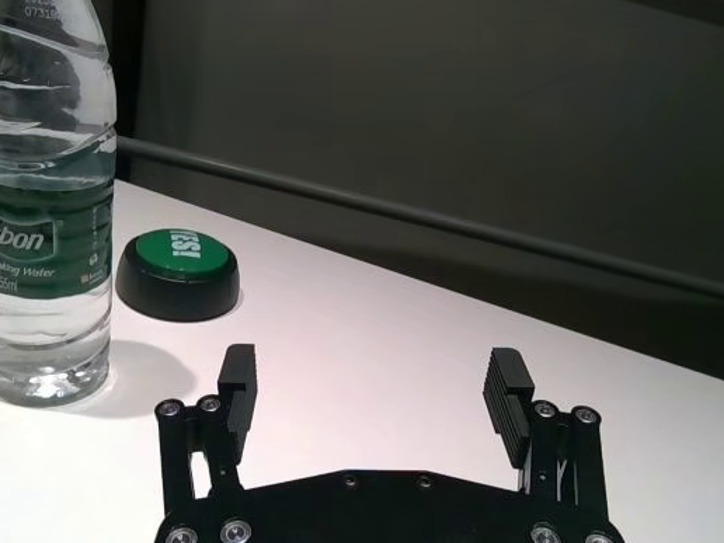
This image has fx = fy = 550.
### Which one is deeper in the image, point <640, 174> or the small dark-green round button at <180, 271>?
point <640, 174>

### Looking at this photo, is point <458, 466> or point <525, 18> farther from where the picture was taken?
point <525, 18>

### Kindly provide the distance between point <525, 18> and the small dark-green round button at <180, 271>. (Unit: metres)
0.77 metres

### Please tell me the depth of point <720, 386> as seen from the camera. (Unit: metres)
0.49 metres

